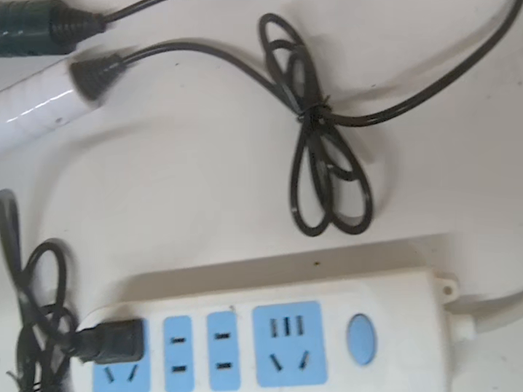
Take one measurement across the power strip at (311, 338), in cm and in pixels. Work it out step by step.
Actual size ≈ 15.8 cm
Edge pixels: (145, 349), (472, 329)
Size in pixels = √((472 - 145)² + (349 - 329)²) = 328 px
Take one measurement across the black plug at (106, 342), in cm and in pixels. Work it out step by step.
Actual size ≈ 3.8 cm
Edge pixels: (72, 345), (144, 339)
Size in pixels = √((144 - 72)² + (345 - 339)²) = 72 px
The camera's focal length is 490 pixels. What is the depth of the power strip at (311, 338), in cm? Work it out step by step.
Depth = focal length × actual size / size in pixels = 490 × 15.8 / 328 = 23.6 cm
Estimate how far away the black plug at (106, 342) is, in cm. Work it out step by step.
Depth = focal length × actual size / size in pixels = 490 × 3.8 / 72 = 25.9 cm
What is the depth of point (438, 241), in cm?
24.4
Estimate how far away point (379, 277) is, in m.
0.224
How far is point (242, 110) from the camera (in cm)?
29.0
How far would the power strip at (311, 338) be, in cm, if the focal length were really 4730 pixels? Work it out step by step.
Depth = focal length × actual size / size in pixels = 4730 × 15.8 / 328 = 227.8 cm
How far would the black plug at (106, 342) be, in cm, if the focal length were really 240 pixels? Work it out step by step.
Depth = focal length × actual size / size in pixels = 240 × 3.8 / 72 = 12.7 cm
